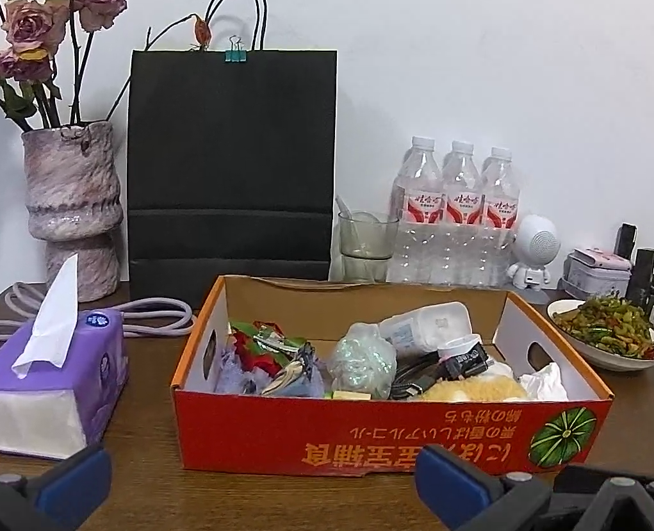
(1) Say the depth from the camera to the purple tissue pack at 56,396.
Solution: About 27.1cm from the camera.
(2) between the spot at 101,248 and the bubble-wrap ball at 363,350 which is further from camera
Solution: The spot at 101,248 is deeper.
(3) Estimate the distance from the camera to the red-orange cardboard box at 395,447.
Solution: Maybe 30.3cm.
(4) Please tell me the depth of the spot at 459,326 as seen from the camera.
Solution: The camera is 43.3cm from the spot at 459,326.
